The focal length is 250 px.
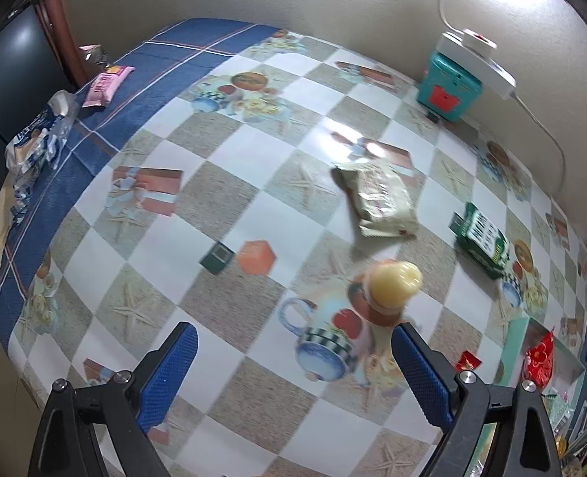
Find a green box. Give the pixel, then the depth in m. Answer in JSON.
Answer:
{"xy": [483, 238], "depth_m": 0.198}

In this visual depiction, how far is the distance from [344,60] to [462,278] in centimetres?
35.1

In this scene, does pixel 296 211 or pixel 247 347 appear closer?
pixel 247 347

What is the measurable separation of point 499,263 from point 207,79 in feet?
1.359

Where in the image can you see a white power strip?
[478,57]

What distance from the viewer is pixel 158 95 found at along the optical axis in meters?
0.264

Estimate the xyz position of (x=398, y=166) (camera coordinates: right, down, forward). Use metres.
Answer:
(0.113, -0.080, 0.246)

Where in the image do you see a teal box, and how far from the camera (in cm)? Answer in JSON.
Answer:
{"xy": [445, 88], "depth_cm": 24.7}

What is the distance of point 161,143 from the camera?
0.234 meters

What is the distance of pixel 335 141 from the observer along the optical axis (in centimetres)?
24.9

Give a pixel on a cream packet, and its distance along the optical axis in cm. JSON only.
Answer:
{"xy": [376, 198], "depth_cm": 20.7}

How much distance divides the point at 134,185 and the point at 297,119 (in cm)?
18.8

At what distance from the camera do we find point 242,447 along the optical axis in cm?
14.2

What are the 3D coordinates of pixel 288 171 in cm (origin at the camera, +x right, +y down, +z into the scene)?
(-0.5, -6.4, 23.0)

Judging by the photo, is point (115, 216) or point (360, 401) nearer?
point (360, 401)

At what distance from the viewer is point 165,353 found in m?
0.081

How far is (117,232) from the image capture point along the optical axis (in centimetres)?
19.5

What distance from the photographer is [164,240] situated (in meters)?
0.197

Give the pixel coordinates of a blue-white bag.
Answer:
(34,136)

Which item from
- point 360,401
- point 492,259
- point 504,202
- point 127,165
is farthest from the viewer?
point 504,202

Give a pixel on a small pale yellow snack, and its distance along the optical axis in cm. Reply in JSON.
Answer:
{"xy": [395, 279], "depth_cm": 16.7}

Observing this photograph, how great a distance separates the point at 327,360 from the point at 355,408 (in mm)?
50

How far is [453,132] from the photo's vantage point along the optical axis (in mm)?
286
